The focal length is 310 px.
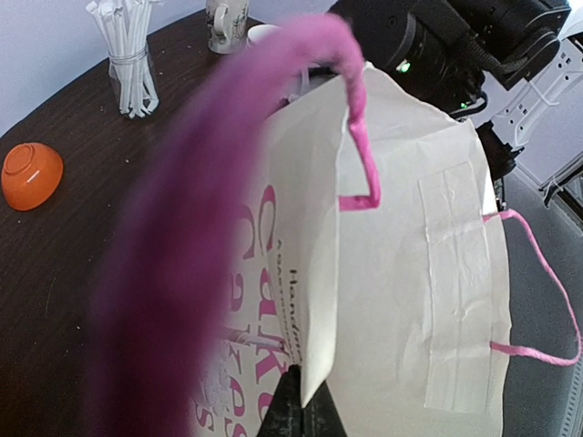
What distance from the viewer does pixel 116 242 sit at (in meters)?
0.35

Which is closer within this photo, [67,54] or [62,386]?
[62,386]

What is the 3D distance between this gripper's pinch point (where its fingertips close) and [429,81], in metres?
0.17

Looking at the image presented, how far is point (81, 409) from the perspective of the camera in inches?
9.89

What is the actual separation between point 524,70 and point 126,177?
47.6 centimetres

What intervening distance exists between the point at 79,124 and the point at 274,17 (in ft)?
1.90

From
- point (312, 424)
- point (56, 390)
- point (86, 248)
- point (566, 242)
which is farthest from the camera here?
point (566, 242)

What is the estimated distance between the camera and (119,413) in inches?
10.35

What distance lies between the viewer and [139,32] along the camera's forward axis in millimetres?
323

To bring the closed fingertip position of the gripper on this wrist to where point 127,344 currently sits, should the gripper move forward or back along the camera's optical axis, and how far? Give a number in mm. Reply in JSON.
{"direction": "forward", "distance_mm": 207}

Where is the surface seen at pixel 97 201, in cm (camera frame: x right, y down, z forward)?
(-29.0, -3.7, 37.1)

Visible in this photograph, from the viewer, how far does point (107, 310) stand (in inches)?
12.33

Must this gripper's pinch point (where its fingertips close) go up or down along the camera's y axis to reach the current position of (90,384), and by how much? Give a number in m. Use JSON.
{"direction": "down", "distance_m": 0.132}

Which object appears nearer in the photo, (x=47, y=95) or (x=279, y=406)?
(x=279, y=406)

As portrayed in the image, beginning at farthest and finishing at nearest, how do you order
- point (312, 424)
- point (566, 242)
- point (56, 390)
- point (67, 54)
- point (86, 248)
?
1. point (566, 242)
2. point (67, 54)
3. point (86, 248)
4. point (56, 390)
5. point (312, 424)

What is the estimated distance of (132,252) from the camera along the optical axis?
35.0 cm

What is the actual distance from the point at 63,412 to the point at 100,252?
0.700 feet

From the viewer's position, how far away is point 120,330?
30.6cm

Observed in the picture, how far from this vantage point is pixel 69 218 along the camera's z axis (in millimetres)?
350

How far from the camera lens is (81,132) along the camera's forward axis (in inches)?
16.38

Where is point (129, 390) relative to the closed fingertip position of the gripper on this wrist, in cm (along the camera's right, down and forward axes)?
(-19.5, 13.3, 18.5)

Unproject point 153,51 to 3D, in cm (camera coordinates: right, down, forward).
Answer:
(-32.2, -38.6, 54.3)

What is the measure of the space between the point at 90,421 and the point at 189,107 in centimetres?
49.3

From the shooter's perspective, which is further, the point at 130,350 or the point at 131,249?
the point at 131,249

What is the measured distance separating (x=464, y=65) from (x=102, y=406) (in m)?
0.46

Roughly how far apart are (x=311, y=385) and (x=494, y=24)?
217mm

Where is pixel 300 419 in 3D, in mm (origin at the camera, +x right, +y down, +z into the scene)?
(0, 47, 65)
